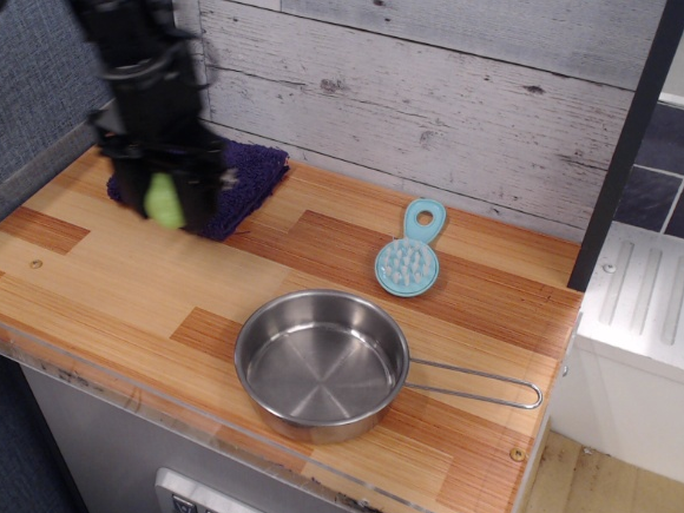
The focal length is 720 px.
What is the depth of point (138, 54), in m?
0.379
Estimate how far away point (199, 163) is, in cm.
41.8
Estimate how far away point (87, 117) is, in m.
0.440
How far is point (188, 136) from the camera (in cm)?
41.3
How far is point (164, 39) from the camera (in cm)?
40.8
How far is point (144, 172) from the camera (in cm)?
46.0
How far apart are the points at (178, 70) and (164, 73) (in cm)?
1.2
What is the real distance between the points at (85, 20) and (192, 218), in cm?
12.5
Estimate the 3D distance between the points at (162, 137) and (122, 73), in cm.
4.4
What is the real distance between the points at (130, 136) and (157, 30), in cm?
6.6
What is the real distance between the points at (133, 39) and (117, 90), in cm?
3.5
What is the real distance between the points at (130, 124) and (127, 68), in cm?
3.8
